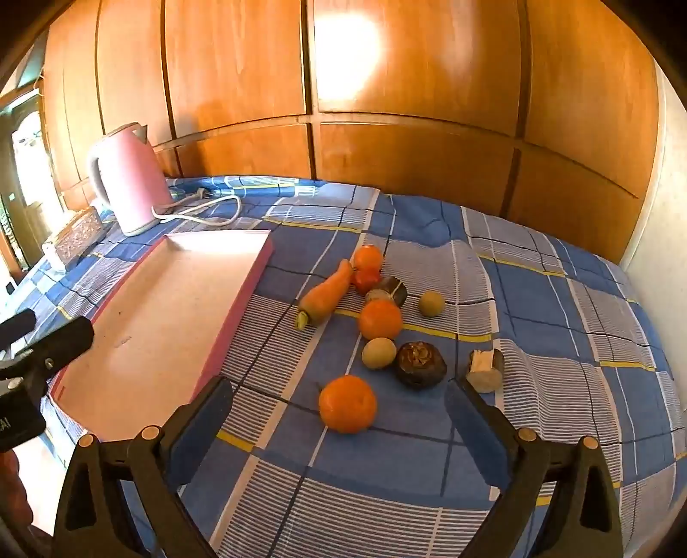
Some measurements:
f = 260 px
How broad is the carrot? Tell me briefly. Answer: Around 2.8cm across.
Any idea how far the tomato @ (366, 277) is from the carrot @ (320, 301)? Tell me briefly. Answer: Around 6.1cm.
